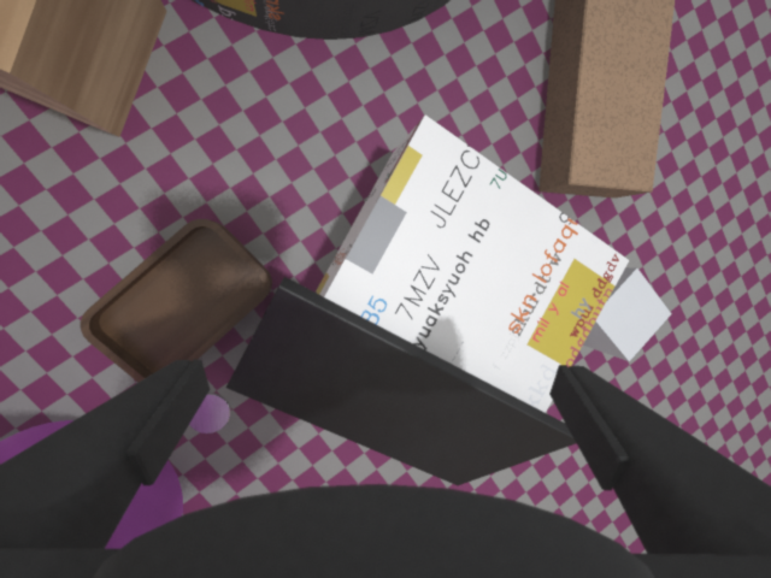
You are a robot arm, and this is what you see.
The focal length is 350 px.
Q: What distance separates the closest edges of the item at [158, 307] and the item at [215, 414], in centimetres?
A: about 1.4 centimetres
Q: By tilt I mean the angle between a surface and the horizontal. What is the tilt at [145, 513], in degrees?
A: about 86°
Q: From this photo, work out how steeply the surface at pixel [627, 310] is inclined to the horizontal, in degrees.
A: about 0°
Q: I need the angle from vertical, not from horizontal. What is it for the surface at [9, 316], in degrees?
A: about 90°
